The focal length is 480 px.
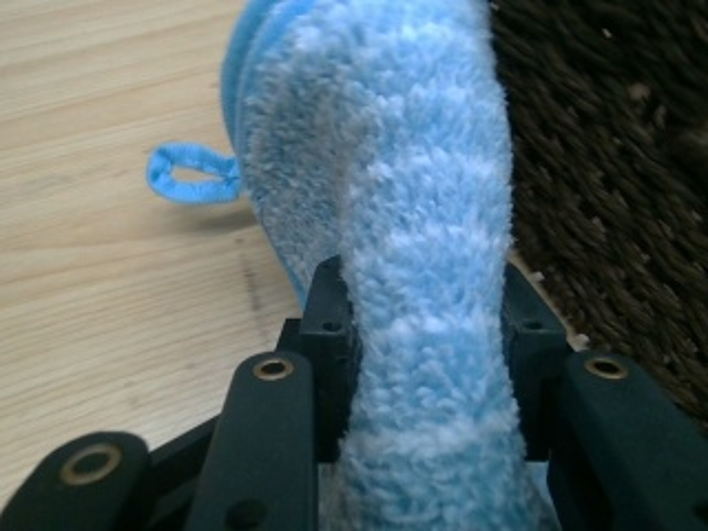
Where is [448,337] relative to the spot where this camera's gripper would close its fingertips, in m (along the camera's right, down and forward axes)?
(0.003, 0.003, -0.040)

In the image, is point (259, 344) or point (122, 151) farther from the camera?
point (122, 151)

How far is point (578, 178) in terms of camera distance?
126mm

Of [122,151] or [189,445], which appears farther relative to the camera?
[122,151]

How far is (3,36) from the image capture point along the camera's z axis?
22.5cm

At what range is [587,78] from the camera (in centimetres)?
11.1

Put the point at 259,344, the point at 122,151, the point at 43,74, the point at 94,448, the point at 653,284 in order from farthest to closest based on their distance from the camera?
1. the point at 43,74
2. the point at 122,151
3. the point at 259,344
4. the point at 653,284
5. the point at 94,448

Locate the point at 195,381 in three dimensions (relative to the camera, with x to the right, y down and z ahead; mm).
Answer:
(-48, 36, 147)

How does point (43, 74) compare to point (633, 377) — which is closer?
point (633, 377)

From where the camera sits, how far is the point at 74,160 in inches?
7.45

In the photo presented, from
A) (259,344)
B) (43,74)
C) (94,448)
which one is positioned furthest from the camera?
(43,74)

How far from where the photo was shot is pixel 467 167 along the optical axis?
7.7 centimetres

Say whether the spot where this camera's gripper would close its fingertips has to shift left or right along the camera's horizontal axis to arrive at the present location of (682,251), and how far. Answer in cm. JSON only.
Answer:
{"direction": "right", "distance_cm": 6.2}

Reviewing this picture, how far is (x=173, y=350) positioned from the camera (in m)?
0.152

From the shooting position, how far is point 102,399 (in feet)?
0.475

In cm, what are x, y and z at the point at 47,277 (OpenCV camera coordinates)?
(-10.4, 0.4, 16.4)

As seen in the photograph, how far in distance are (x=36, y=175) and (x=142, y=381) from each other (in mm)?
98

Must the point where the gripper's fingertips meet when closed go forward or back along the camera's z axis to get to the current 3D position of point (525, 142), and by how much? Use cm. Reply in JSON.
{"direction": "forward", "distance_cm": 2.8}

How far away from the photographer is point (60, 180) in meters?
0.185

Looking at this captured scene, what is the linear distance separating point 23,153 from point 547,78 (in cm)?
19.3

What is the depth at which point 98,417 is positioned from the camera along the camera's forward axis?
0.467ft

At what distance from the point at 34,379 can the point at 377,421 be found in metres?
0.127

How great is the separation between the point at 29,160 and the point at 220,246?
0.293ft

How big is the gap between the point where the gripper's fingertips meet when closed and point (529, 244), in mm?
67

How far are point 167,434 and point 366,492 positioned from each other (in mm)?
91

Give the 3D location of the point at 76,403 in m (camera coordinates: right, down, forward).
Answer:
(-0.083, 0.041, 0.144)

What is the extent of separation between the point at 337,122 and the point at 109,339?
0.115 metres
